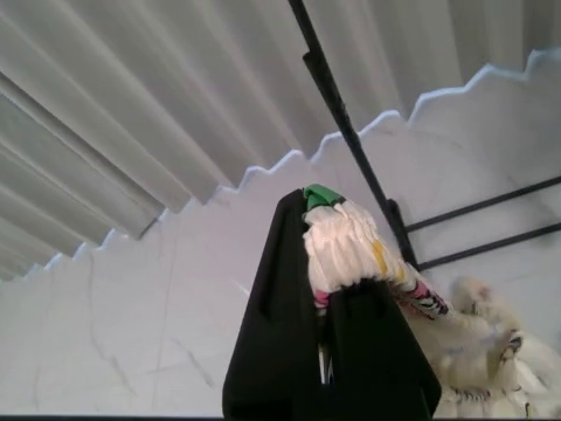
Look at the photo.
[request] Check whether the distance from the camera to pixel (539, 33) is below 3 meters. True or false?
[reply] True
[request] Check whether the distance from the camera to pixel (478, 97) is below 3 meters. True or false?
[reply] True
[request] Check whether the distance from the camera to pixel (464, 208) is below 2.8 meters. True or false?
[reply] True
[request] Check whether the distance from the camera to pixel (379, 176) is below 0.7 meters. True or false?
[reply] False
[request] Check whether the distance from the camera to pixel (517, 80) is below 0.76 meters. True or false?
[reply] False
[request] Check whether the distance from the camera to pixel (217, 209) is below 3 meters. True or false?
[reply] True
